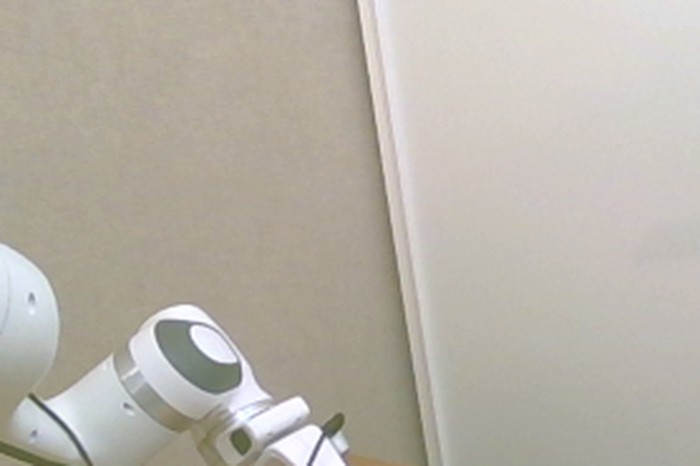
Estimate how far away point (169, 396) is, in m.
0.856
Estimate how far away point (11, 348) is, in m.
0.662
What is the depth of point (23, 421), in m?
0.789
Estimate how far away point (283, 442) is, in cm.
88.3
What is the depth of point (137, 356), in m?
0.858
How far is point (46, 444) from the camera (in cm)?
81.9
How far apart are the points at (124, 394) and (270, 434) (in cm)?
12.9
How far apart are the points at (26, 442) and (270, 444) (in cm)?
20.0
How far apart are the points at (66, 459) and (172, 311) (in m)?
0.180
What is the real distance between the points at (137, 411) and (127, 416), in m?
0.010
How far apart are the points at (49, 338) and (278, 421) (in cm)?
24.6
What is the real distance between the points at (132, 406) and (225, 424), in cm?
10.0
